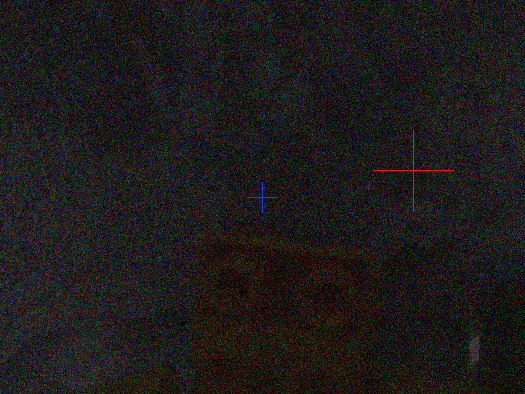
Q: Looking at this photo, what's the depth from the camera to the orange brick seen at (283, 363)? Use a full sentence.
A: The distance from the camera to the orange brick seen at (283, 363) comes out to 7.4 cm.
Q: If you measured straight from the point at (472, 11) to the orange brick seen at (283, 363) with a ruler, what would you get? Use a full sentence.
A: Taking depth into account, the point at (472, 11) and the orange brick seen at (283, 363) are 7.2 cm apart.
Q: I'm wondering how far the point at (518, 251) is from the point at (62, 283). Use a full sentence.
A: The direct distance between the point at (62, 283) and the point at (518, 251) works out to 10.3 cm.
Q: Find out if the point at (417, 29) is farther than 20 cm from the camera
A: No.
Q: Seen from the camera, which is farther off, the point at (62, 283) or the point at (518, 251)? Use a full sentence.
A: From the camera's viewpoint, the farther of the point at (62, 283) and the point at (518, 251) is the point at (62, 283).
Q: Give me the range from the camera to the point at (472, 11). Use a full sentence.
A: In this image, the depth of the point at (472, 11) is roughly 8.0 cm.
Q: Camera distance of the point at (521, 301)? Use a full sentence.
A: The distance from the camera to the point at (521, 301) is 8.2 cm.
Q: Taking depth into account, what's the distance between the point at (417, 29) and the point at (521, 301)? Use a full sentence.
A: The actual distance between the point at (417, 29) and the point at (521, 301) is close to 5.6 cm.
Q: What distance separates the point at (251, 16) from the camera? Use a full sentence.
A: From the look of it, the point at (251, 16) is 8.7 cm from the camera.
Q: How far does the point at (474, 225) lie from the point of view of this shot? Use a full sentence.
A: The distance between the lens and the point at (474, 225) is 8.5 cm.
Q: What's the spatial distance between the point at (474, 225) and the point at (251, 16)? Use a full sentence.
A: A straight line from the point at (474, 225) to the point at (251, 16) would be 6.1 cm long.
